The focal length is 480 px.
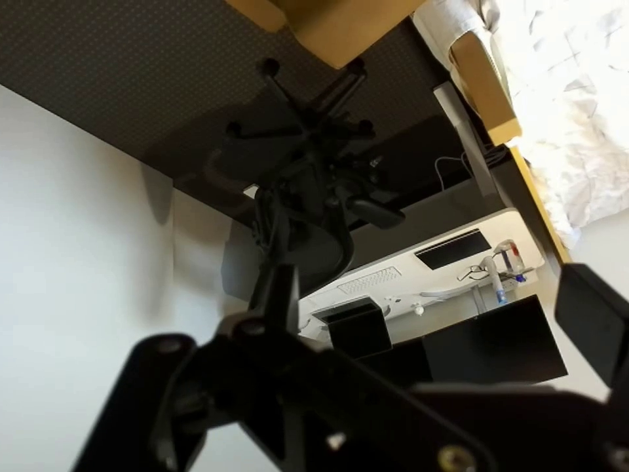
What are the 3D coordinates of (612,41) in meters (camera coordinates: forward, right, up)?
(1.150, 0.735, 0.480)

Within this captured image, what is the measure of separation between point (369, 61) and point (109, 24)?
979 mm

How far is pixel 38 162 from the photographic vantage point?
6.108ft

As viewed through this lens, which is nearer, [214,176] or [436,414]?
[436,414]

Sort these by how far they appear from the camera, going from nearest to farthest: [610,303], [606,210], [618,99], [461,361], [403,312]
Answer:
1. [610,303]
2. [618,99]
3. [606,210]
4. [461,361]
5. [403,312]

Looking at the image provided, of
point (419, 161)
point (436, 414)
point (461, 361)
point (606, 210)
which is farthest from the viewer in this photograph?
point (419, 161)

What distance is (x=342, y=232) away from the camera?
151.8cm

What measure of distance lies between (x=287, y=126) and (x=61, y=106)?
90.8 centimetres

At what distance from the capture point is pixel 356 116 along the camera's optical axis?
225.7 centimetres

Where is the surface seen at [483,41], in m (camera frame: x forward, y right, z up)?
(1.023, 0.367, 0.421)

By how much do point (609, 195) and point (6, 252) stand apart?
2064 millimetres

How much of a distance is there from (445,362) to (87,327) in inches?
56.43

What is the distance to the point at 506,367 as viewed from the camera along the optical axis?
191.4 centimetres

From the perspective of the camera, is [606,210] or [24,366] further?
[606,210]

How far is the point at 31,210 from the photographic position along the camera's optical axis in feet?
5.780

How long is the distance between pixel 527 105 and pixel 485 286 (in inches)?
44.24

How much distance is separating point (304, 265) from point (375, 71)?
970 millimetres

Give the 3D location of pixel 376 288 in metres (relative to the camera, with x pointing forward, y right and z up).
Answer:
(2.125, 0.277, -0.235)

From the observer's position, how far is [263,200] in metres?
1.888

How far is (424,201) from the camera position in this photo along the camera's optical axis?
2.581 m

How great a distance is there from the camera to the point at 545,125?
4.580ft

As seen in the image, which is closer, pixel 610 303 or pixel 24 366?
pixel 610 303

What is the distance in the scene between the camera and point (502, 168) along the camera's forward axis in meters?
2.289
